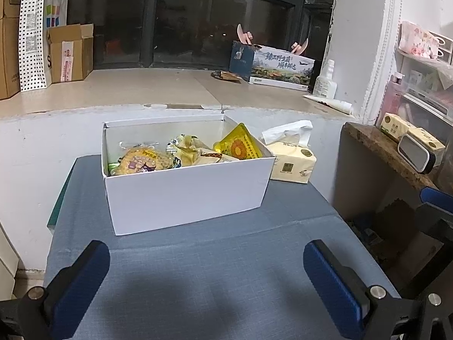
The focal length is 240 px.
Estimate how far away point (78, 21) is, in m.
0.764
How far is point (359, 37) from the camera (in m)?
0.651
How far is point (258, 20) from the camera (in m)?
0.961
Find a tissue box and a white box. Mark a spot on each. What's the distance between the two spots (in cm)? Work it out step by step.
Tissue box: at (294, 162), depth ≈ 52.7 cm
White box: at (170, 197), depth ≈ 36.1 cm
Offset in the image plane ≈ 26.6 cm
Depth offset = 52.7 - 36.1 = 16.6 cm
Distance = √(offset in the image plane² + depth offset²) = √(26.6² + 16.6²) = 31.4 cm
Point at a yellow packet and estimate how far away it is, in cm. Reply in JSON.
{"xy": [239, 144], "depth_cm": 47.8}
